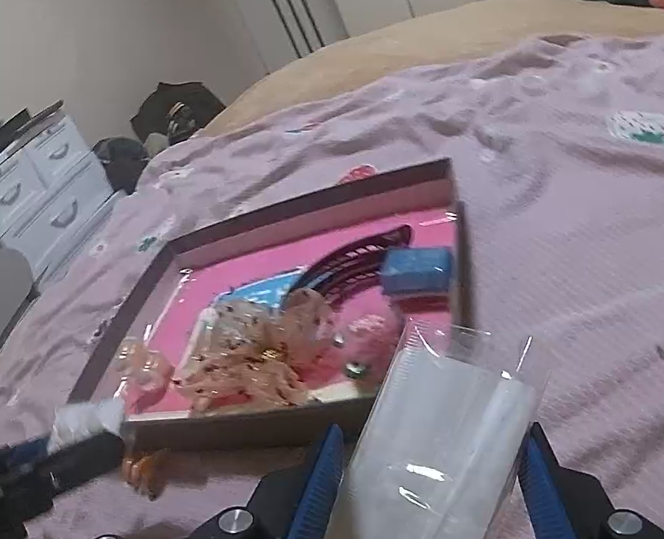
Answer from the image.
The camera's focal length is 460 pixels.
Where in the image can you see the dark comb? (353, 268)
